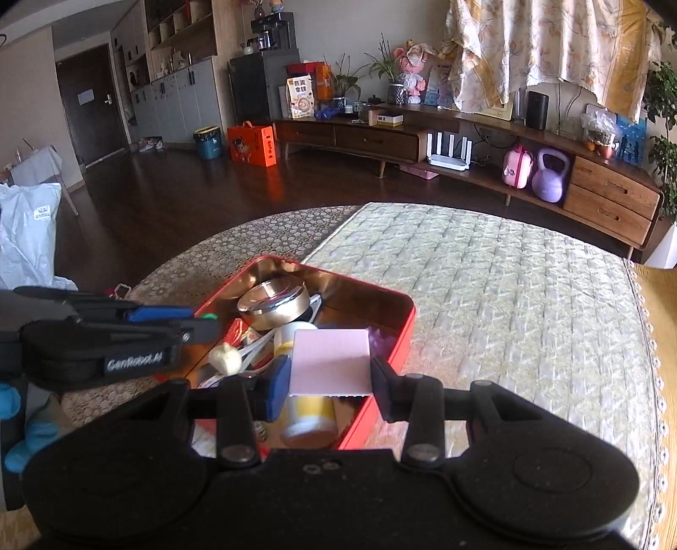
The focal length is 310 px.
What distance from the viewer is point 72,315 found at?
0.127 meters

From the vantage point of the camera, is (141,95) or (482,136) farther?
(141,95)

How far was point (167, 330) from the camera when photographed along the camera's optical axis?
152 mm

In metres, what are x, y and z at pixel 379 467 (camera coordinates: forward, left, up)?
(0.052, -0.009, -0.034)

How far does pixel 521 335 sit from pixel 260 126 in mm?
2365

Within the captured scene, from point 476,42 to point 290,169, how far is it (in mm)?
1508

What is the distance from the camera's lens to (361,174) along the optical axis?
1.955 meters

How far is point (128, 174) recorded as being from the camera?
282.3 centimetres

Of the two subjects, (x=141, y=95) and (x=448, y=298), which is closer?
(x=448, y=298)

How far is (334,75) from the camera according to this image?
1932 mm

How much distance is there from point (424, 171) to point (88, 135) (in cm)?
502.7

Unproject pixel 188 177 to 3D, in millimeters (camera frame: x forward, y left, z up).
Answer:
(2332, 1199, 934)

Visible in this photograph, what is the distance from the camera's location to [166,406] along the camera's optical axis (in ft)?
0.234

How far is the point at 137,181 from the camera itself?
8.317 ft

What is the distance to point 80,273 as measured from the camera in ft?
4.708

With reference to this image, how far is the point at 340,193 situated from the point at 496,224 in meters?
1.371

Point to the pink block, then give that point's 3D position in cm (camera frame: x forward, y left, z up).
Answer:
[330, 362], at (14.6, 0.1, -3.4)

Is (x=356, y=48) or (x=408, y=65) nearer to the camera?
(x=408, y=65)
